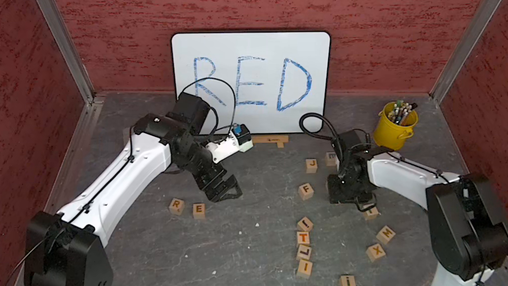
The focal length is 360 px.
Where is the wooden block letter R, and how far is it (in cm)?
(176, 206), 94.1 cm
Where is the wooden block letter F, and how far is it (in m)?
(306, 192), 0.967 m
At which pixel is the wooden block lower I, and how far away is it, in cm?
(305, 266), 84.4 cm
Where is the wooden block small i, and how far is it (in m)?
(348, 282), 0.823 m
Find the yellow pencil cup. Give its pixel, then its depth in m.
(396, 121), 0.996 m
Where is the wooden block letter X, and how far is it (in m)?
(374, 253), 0.870 m
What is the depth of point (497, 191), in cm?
97.7
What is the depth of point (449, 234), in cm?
50.5
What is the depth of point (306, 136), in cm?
89.7
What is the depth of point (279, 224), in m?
0.94
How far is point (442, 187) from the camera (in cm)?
52.4
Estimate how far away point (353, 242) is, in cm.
91.5
